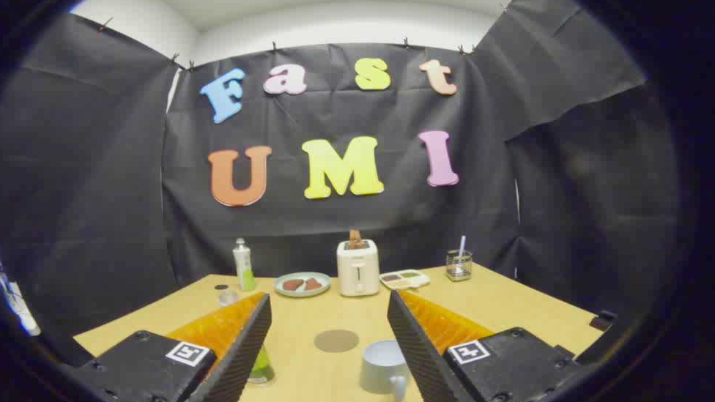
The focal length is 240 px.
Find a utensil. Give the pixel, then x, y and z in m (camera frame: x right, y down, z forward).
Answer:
[459,263], at (0.356, 0.245, 0.731)

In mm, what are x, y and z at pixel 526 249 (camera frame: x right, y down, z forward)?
(870, 276, 943)

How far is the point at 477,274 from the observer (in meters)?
0.74

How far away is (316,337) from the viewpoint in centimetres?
42.1

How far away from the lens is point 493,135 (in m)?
1.06

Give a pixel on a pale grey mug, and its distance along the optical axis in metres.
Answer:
[385, 367], 0.225 metres

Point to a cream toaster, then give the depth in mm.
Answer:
[358,266], 672 mm

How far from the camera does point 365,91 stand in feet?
3.52

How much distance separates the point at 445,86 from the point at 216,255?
5.089 ft

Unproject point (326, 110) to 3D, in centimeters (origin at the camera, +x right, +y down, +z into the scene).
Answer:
(-14.0, -49.6, 105.0)

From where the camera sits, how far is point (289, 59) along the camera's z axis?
3.487ft

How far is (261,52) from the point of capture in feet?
3.45

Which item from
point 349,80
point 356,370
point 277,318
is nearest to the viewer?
point 356,370

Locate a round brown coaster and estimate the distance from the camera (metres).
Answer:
[336,340], 0.408 metres

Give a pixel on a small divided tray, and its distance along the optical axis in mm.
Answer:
(404, 280), 750 mm

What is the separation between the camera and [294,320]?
506 mm

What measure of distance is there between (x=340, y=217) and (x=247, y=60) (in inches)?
46.77

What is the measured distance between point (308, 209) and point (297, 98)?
63.9 centimetres

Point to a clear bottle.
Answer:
[261,369]

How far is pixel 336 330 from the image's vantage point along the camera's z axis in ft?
1.50

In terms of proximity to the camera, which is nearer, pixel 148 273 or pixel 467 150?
pixel 148 273

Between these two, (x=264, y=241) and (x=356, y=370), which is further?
(x=264, y=241)

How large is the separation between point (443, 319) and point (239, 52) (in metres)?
1.68
